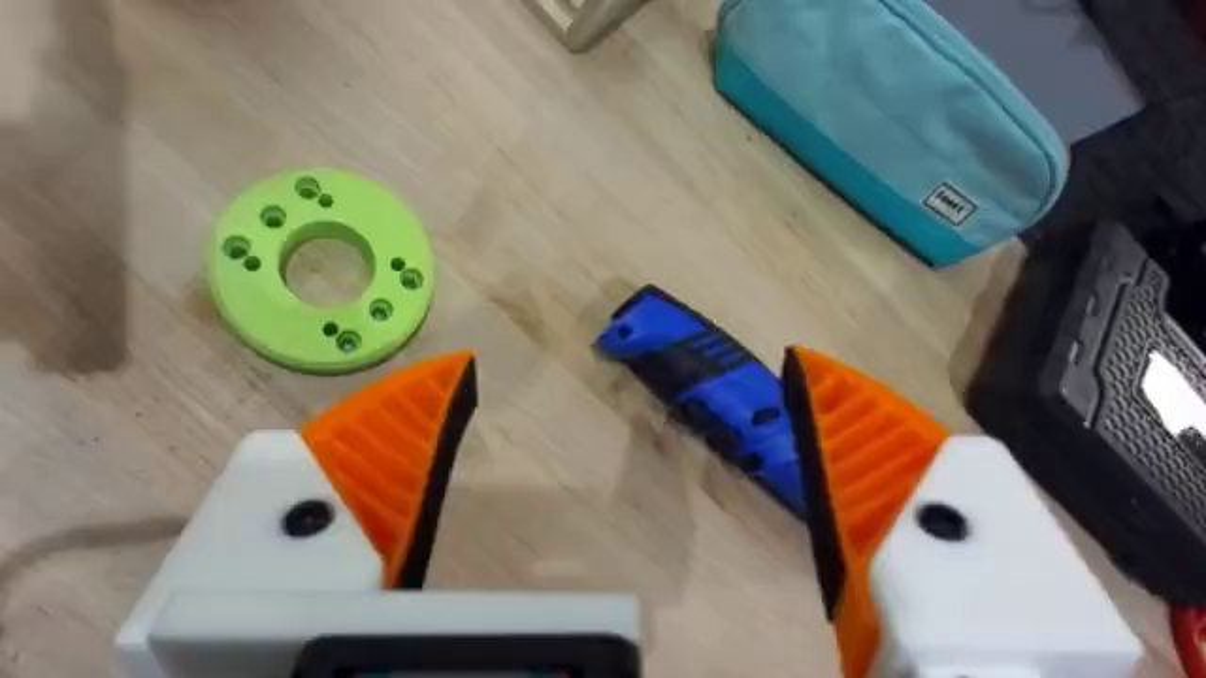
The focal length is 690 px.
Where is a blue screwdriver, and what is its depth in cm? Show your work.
Location: (707, 385)
Edge pixels: (693, 433), (757, 359)
Apparent span = √((757 - 693)² + (433 - 359)²) = 98 px
True span ≈ 5.0 cm
Depth = focal length × true span / apparent span = 690 × 5.0 / 98 = 35.2 cm
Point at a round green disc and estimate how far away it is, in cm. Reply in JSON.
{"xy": [325, 268], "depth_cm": 30.5}
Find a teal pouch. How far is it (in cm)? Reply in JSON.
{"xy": [886, 113], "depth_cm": 39.6}
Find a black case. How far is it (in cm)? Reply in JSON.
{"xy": [1131, 398], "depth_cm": 42.6}
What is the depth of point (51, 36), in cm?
28.3
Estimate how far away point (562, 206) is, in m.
0.363
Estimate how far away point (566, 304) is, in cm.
35.2
